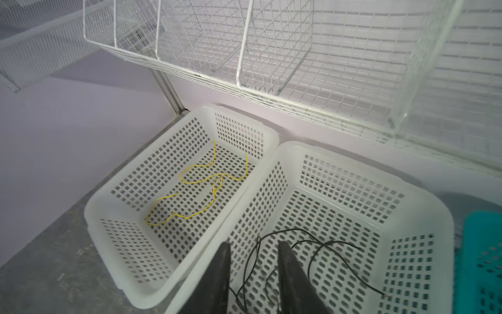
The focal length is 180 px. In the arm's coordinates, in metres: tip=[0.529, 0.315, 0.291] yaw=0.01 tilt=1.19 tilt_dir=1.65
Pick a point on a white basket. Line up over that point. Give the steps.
White basket: at (149, 255)
Spot straight below the gripper: (279, 293)
Gap right in the image ≈ -0.235 m
Gap up in the image ≈ 0.055 m
Image right, in the arm's axes = (cos(yaw), sin(yaw)) = (cos(0.01), sin(0.01)) = (1.000, 0.010)
Image up, in the arm's axes = (-sin(yaw), cos(yaw)) = (-0.010, 1.000)
Move = gap right × image right + gap up × image up = -0.235 × (1.000, 0.010) + 0.055 × (-0.010, 1.000) = (-0.236, 0.053) m
New position = tip + move = (0.529, 0.315) + (-0.236, 0.053) = (0.293, 0.368) m
Length of the move = √((-0.236)² + 0.053²) = 0.242 m
Lined up before the move (within 0.02 m)? 0.242 ≥ 0.02, so no
